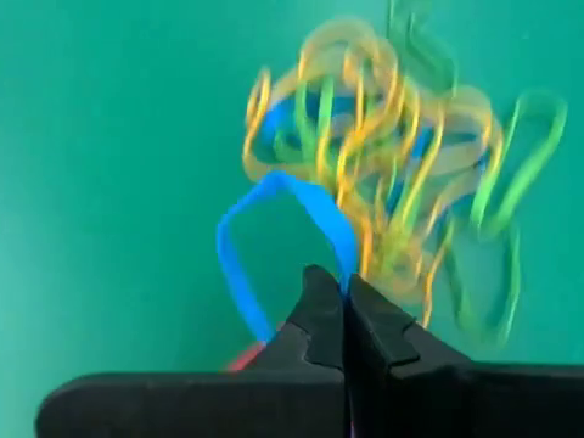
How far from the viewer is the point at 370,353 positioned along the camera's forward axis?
0.237ft

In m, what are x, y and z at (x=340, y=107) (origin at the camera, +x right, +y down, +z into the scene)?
(0.025, -0.057, 0.203)

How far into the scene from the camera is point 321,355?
6.2cm

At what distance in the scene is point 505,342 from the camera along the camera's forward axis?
0.675 ft

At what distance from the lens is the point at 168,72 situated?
0.225 m

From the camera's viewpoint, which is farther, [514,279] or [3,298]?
[3,298]

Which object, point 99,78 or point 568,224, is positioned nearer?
point 568,224

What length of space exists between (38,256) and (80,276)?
0.029 m

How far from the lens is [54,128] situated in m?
0.233

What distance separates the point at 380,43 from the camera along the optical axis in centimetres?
21.0

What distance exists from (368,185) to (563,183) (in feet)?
0.342

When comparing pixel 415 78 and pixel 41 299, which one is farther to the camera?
pixel 41 299

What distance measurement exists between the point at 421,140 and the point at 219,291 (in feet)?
0.444

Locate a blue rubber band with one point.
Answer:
(270, 243)

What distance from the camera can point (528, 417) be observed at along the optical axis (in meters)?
0.035

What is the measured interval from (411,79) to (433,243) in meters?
0.086

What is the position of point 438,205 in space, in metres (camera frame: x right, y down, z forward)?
(0.075, -0.007, 0.200)

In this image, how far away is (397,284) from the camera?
0.209m
